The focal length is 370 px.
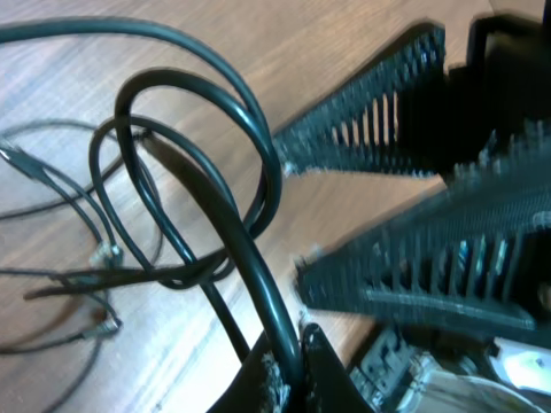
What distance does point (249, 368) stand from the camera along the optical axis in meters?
0.067

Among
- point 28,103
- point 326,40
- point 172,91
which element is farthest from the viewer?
point 326,40

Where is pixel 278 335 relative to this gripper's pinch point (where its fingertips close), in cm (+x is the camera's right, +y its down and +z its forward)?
(-0.5, -0.8, -2.0)

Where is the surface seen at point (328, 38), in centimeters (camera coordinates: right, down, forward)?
(7.1, -22.4, 49.2)

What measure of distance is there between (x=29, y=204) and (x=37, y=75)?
11.4 cm

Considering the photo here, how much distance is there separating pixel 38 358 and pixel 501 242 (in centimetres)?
38.1

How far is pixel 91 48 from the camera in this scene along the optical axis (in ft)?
1.183

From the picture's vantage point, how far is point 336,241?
1.614ft

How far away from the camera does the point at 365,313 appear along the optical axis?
9.9 centimetres

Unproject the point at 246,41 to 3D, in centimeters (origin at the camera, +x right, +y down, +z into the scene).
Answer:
(-3.3, -19.1, 43.5)

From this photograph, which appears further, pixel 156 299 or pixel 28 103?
pixel 156 299

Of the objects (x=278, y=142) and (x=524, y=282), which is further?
(x=278, y=142)

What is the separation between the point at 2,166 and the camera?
0.328 metres

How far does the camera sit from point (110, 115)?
36.7cm

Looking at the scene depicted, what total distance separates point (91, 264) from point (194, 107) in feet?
0.615

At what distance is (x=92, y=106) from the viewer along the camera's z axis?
0.360 m

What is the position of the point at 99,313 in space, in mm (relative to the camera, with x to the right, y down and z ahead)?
(-165, 101, 360)

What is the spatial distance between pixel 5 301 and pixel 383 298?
34.9 cm

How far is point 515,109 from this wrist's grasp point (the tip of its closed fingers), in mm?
97

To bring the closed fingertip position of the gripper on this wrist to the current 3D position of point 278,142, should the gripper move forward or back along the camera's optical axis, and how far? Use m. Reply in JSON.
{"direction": "forward", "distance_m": 0.054}

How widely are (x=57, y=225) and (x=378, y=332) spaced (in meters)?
0.398

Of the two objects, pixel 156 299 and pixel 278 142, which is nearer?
pixel 278 142

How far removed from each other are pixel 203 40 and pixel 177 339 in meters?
0.320

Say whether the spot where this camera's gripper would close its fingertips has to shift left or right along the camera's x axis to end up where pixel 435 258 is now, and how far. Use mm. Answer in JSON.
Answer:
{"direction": "right", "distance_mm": 35}

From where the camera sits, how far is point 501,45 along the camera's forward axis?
0.114 m

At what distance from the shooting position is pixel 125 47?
375mm

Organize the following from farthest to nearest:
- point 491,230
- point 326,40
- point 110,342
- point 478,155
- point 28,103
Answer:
1. point 326,40
2. point 110,342
3. point 28,103
4. point 478,155
5. point 491,230
